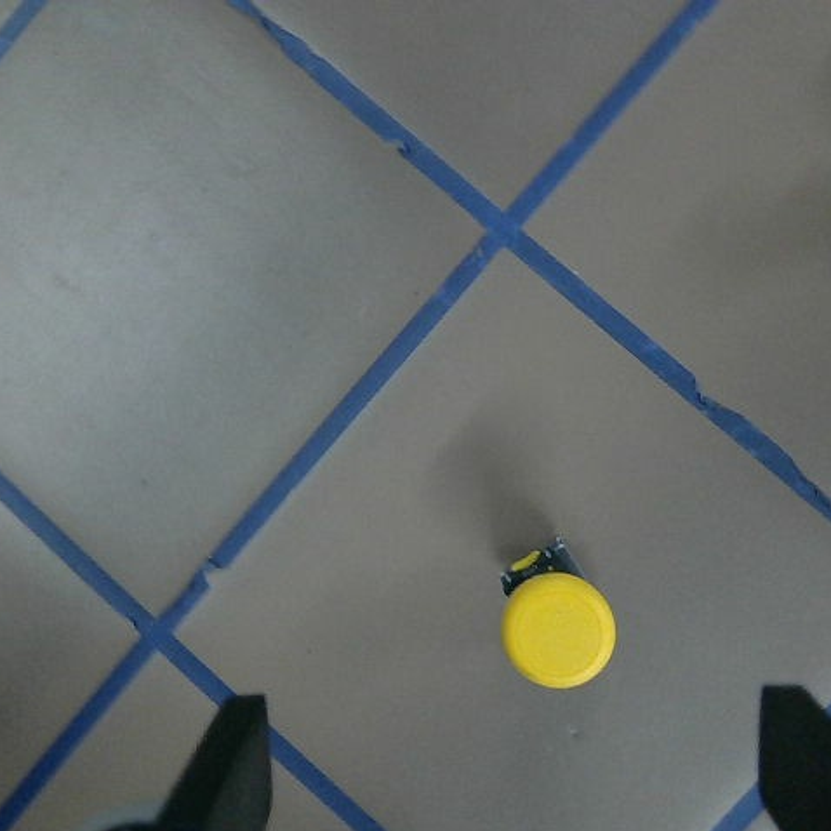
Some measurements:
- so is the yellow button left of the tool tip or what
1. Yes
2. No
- 2. No
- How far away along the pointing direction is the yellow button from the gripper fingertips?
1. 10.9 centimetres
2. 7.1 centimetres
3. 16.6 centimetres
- 1. 10.9 centimetres
